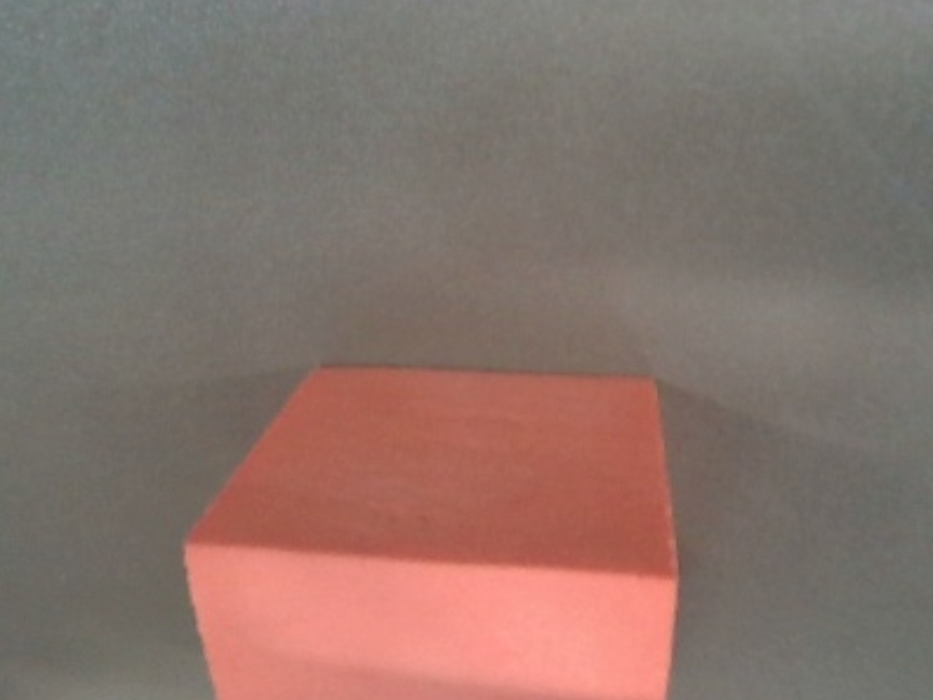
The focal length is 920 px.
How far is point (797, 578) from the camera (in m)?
0.172
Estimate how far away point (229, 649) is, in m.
0.120
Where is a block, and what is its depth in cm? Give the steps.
Pixel: (437, 578)
Edge pixels: (198, 626), (671, 645)
Span in the image = sqrt((671 - 198)^2 + (645 - 626)^2) = 473 px
Physical span ≈ 6.0 cm
Depth = focal length * physical span / span in the image = 920 * 6.0 / 473 = 11.7 cm
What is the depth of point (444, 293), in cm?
15.9
